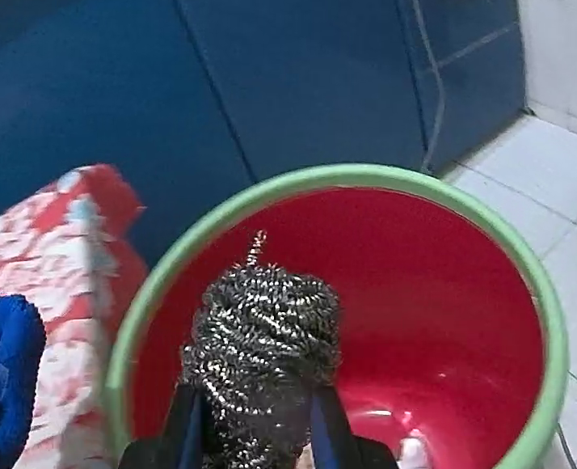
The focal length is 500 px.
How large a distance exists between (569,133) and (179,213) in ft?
3.16

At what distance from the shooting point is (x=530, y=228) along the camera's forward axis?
92.5 centimetres

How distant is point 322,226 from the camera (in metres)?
0.34

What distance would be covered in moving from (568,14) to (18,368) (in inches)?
46.52

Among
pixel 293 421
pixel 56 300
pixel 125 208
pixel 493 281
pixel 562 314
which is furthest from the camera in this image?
pixel 125 208

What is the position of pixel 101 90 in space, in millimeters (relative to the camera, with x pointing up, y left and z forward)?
(199, 250, 623)

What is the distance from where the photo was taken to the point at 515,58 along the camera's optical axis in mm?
1059

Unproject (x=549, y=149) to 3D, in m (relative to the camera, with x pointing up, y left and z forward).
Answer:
(0.212, -0.629, 1.072)

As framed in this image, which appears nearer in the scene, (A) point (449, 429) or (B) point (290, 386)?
(B) point (290, 386)

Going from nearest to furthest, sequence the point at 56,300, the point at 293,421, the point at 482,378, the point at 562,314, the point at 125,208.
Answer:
the point at 293,421 < the point at 562,314 < the point at 56,300 < the point at 482,378 < the point at 125,208

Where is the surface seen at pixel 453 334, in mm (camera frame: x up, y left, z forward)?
(-73, -125, 355)

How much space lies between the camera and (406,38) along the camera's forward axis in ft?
2.83

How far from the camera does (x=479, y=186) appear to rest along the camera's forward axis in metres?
1.05

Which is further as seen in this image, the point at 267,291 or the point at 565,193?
the point at 565,193

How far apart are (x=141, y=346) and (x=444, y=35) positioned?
2.900ft

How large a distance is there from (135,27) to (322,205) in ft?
1.45

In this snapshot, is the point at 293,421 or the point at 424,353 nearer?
the point at 293,421

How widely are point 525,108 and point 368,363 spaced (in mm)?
1034

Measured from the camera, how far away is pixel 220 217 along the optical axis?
1.066ft

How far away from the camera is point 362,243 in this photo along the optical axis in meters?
0.34

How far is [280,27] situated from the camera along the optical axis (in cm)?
72.4

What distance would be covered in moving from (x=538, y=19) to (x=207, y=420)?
3.928 feet

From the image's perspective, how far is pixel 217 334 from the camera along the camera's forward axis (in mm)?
128
